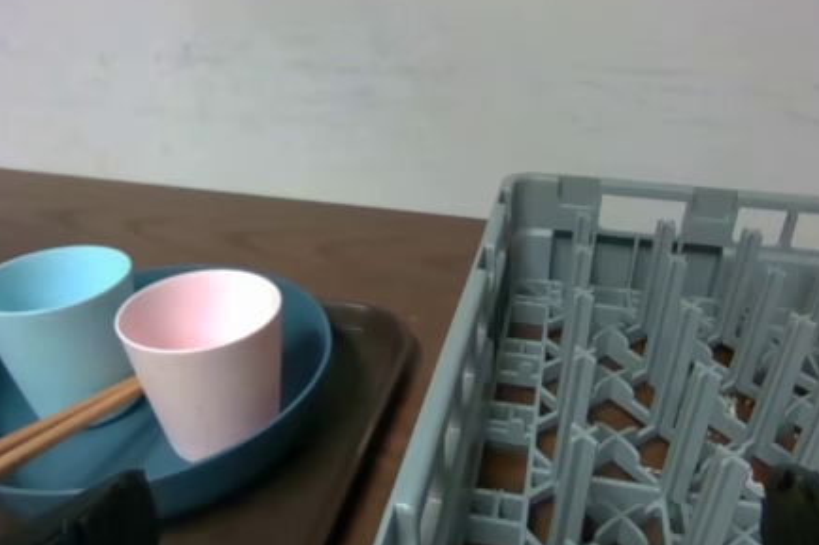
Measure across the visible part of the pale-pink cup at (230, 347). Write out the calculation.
True span ≈ 6.7 cm
Endpoints: (144, 387), (280, 325)
Apparent span = √((280 - 144)² + (387 - 325)²) = 149 px
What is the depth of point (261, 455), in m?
0.30
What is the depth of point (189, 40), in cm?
60.8
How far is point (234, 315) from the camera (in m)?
0.33
